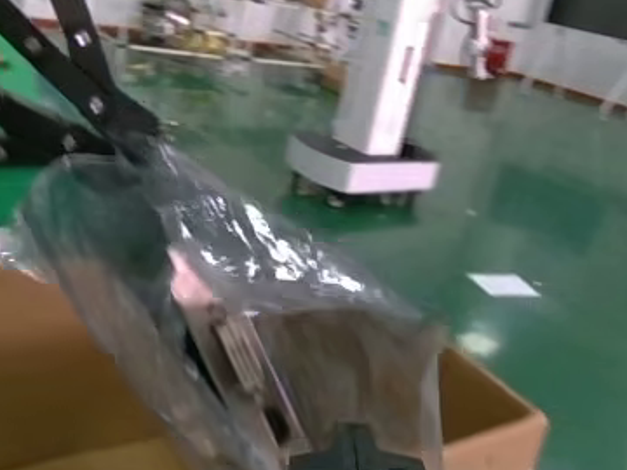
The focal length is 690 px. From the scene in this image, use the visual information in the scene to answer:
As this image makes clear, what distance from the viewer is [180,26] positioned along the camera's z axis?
5.689 m

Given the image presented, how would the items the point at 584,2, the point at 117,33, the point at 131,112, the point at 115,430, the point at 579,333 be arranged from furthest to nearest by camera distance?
the point at 584,2 → the point at 117,33 → the point at 579,333 → the point at 115,430 → the point at 131,112

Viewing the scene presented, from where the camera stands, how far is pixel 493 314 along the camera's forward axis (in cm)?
251.1

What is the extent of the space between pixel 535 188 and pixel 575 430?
243.5 cm

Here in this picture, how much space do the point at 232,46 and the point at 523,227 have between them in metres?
3.367

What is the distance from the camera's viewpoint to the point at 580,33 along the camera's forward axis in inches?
261.09

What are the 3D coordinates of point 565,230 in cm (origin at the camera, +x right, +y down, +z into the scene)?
(131.2, -2.6, 355.6)

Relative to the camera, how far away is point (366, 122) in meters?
3.161

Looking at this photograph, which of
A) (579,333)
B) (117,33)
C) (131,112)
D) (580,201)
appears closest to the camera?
(131,112)

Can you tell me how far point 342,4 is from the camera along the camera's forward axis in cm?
599.0

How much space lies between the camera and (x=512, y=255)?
3.104m

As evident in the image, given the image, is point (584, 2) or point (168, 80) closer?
point (168, 80)

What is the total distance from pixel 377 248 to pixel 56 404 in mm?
2433

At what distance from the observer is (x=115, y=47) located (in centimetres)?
556.0

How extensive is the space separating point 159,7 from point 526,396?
4743mm

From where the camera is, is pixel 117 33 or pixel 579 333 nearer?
pixel 579 333

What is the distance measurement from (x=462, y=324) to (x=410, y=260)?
489mm

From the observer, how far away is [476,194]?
386.2cm

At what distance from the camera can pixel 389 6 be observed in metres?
2.998

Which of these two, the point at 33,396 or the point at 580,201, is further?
the point at 580,201

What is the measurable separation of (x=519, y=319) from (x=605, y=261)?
0.960 meters

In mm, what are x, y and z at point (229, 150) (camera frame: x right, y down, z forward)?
(-466, -471, 3764)

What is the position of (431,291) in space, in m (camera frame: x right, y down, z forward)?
(0.444, 0.210, 2.601)
